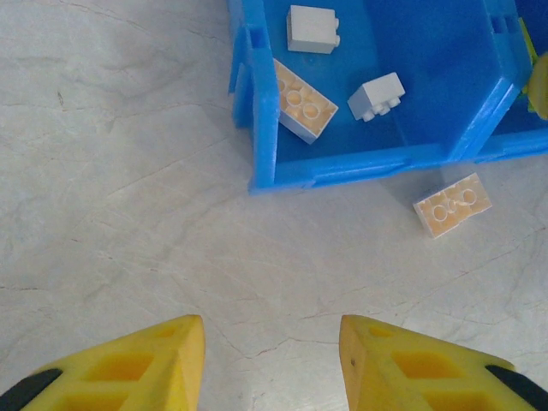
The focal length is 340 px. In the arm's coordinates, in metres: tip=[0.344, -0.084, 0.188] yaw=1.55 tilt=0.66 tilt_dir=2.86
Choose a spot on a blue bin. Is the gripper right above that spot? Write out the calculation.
Blue bin: at (457, 56)
Going straight down, the gripper lands at: (227, 292)
Gap right in the picture: about 0.141 m
Gap up in the picture: about 0.152 m
Picture right, in the arm's axes = (cos(yaw), sin(yaw)) = (cos(1.55), sin(1.55)) = (0.021, 1.000)
Picture up, in the arm's axes = (-sin(yaw), cos(yaw)) = (-1.000, 0.021)
Move = gap right * picture right + gap up * picture up = 0.141 * (0.021, 1.000) + 0.152 * (-1.000, 0.021) = (-0.149, 0.144) m
Target = tip + move = (0.344, -0.084) + (-0.149, 0.144) = (0.195, 0.060) m
Length of the move = sqrt((-0.149)^2 + 0.144^2) = 0.207 m
Lined up (within 0.02 m)? 0.207 >= 0.02, so no
